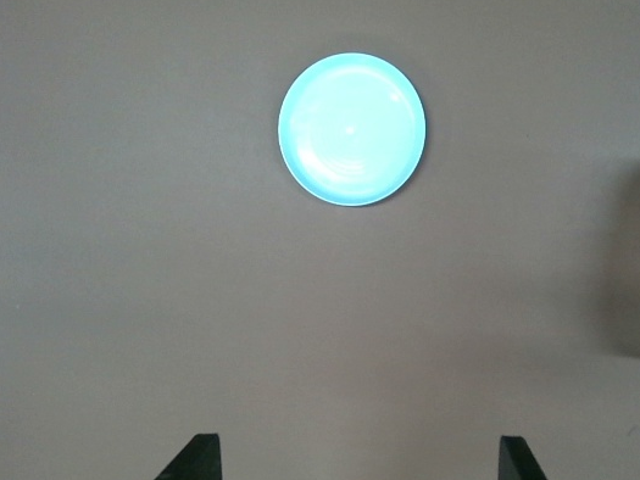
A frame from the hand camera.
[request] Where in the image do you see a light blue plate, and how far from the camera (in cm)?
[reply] (x=350, y=129), 59.7 cm
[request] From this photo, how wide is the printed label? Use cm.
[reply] I can't spot any printed label.
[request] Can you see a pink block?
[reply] no
